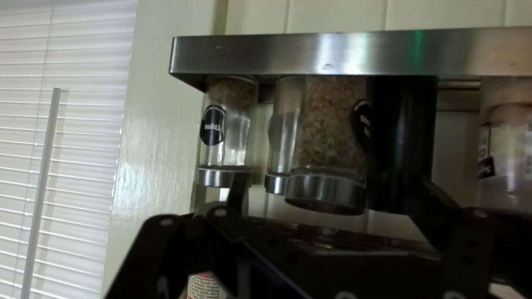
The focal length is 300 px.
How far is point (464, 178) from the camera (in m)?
0.226
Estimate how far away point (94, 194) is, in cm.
43.3
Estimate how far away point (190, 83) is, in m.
0.232
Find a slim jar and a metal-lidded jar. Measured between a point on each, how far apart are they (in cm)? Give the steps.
Slim jar: pixel (230, 101), depth ≈ 24.1 cm
Metal-lidded jar: pixel (291, 86), depth ≈ 21.2 cm
Difference across the image ≈ 4.6 cm
Depth difference = 24.1 − 21.2 = 2.9 cm
Distance = √(difference across the image² + depth difference²) = √(4.6² + 2.9²) = 5.4 cm
